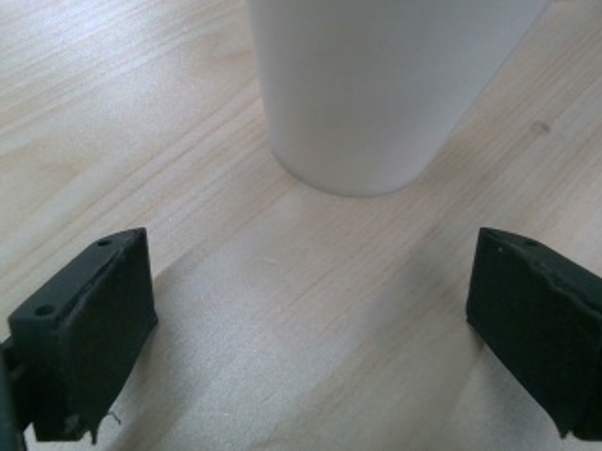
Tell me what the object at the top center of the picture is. It looks like a plain white cup, with only its lower part in view.
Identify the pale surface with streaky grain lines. A wooden tabletop
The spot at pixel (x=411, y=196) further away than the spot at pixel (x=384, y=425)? yes
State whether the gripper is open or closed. Open
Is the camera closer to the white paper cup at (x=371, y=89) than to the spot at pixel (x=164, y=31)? yes
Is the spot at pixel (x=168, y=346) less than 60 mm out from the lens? no
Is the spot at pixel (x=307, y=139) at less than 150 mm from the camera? yes
